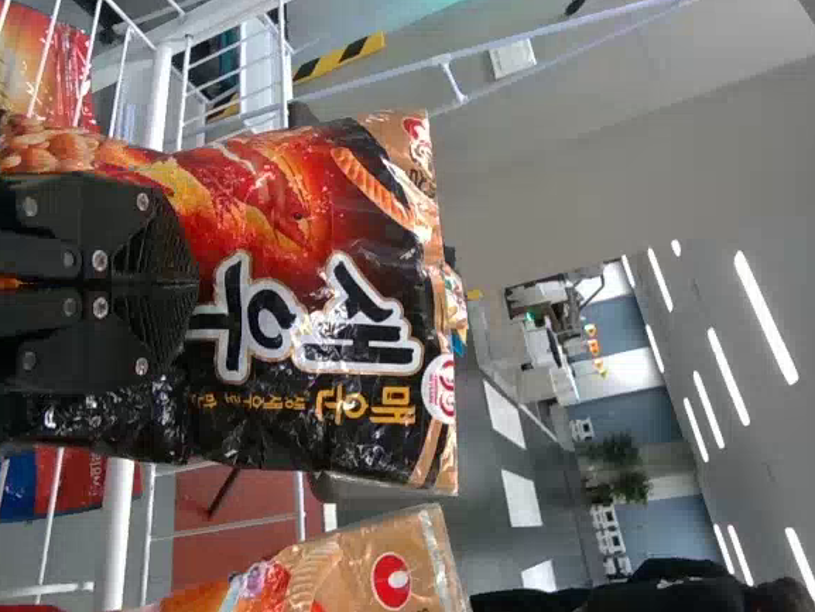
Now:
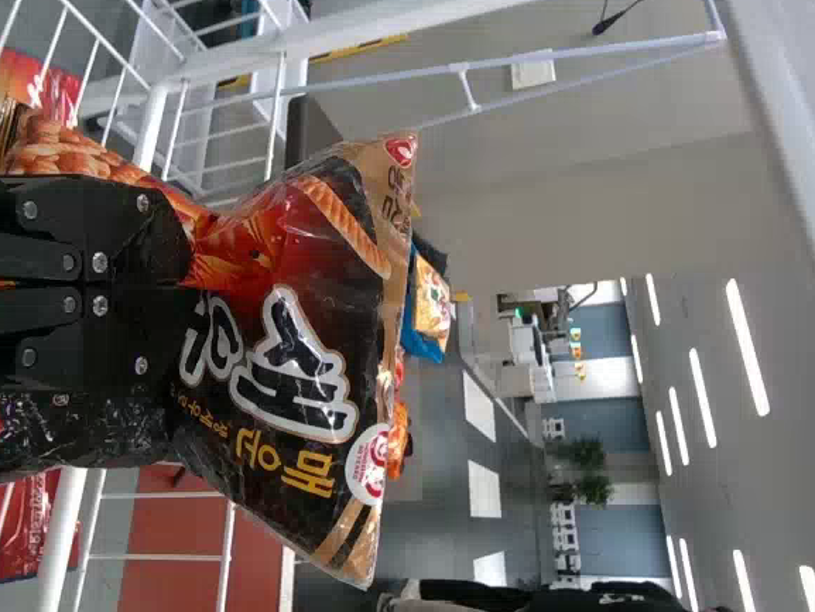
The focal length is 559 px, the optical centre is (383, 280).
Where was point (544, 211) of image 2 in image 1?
[544, 194]
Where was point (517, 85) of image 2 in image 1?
[499, 74]
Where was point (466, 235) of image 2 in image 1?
[470, 229]
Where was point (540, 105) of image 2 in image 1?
[525, 90]
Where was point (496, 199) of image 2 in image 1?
[495, 189]
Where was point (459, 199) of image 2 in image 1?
[459, 194]
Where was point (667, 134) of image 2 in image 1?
[655, 100]
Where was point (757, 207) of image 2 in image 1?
[755, 161]
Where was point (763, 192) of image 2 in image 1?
[759, 146]
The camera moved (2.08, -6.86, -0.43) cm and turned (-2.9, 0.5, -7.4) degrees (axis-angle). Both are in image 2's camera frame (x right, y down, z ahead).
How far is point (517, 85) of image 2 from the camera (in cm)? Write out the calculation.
Same point in image 1: (499, 74)
Lens distortion: small
With the camera's turn undone = (499, 74) rotated by (2.9, -0.5, 7.4) degrees = (524, 59)
Parallax in y = 59 - 85 = -26 px
Pixels from centre = 59 - 280 = -221 px
Depth = (focal length · move down - pixels from centre · move ahead) / parallax = (559 · (-6.86) - (-221) · (-0.43)) / (-26) = (-3834.74 - 95.03) / (-26) = -3929.77 / (-26) = 151.1 cm
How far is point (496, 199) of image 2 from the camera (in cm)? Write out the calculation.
Same point in image 1: (495, 189)
Lens distortion: small
With the camera's turn undone = (495, 189) rotated by (2.9, -0.5, 7.4) degrees = (504, 175)
Parallax in y = 175 - 199 = -24 px
Pixels from centre = 175 - 280 = -105 px
Depth = (focal length · move down - pixels from centre · move ahead) / parallax = (559 · (-6.86) - (-105) · (-0.43)) / (-24) = (-3834.74 - 45.15) / (-24) = -3879.89 / (-24) = 161.7 cm
